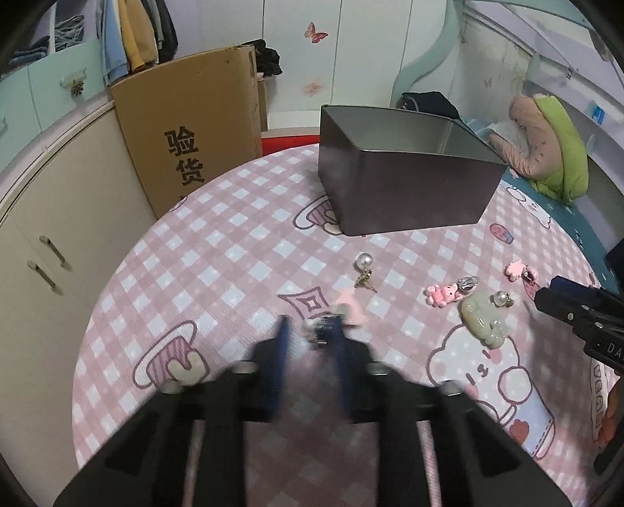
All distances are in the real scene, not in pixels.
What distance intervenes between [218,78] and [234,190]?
0.555 meters

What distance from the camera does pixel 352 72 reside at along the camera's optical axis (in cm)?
110.8

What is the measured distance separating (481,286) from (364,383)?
13.5 cm

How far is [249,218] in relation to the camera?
185 millimetres

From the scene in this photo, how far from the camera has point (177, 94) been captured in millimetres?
514

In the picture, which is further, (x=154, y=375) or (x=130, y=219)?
(x=130, y=219)

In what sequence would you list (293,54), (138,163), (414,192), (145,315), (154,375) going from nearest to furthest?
(154,375), (145,315), (414,192), (138,163), (293,54)

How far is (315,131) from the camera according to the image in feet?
3.570

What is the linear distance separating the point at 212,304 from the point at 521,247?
0.276 m

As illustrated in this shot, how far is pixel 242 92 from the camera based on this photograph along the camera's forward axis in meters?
0.571

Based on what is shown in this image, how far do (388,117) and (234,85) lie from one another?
0.566 metres

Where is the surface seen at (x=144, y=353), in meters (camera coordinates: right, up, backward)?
(-0.101, -0.059, -0.111)

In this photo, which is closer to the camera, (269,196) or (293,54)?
(269,196)

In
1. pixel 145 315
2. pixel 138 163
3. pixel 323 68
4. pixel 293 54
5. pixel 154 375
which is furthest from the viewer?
pixel 323 68

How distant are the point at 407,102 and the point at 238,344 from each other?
1446mm

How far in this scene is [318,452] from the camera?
86 mm

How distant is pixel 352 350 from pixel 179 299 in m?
0.112

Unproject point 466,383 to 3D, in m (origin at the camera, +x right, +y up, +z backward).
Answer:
(0.089, -0.074, -0.105)

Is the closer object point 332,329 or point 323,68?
point 332,329

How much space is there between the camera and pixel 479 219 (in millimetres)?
190

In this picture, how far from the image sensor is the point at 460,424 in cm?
4.4

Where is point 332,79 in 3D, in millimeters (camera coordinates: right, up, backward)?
(113, 1006, -1139)

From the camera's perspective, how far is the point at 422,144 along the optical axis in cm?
22.1
